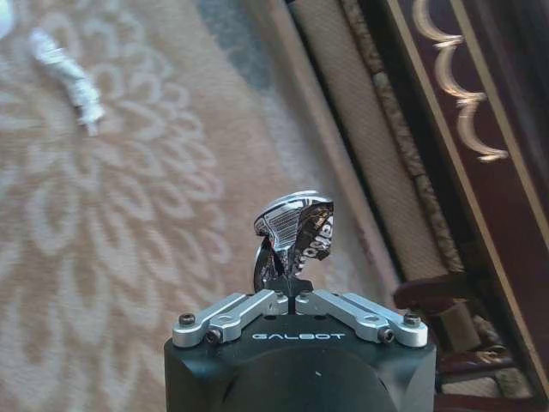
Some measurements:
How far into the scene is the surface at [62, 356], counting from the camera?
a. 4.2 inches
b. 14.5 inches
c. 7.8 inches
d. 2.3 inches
c
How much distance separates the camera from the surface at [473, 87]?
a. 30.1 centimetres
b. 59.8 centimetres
b
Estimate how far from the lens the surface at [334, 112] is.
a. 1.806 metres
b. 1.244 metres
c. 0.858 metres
a
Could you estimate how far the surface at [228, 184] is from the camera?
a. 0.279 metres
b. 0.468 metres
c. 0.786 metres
b
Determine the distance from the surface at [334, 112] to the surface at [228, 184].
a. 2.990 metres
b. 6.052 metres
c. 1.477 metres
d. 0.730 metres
c
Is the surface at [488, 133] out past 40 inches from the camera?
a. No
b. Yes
a
